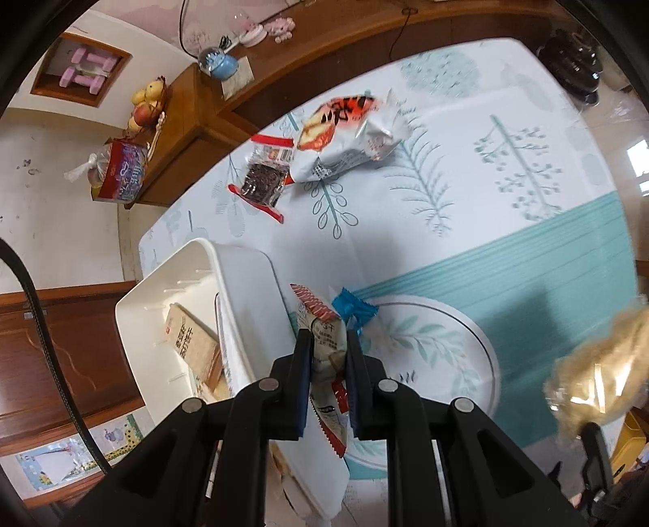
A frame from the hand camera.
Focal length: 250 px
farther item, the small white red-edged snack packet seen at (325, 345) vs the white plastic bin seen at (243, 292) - the white plastic bin
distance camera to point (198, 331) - 0.276 meters
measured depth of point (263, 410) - 0.067 meters
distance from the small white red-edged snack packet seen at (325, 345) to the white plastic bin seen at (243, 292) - 0.101 meters
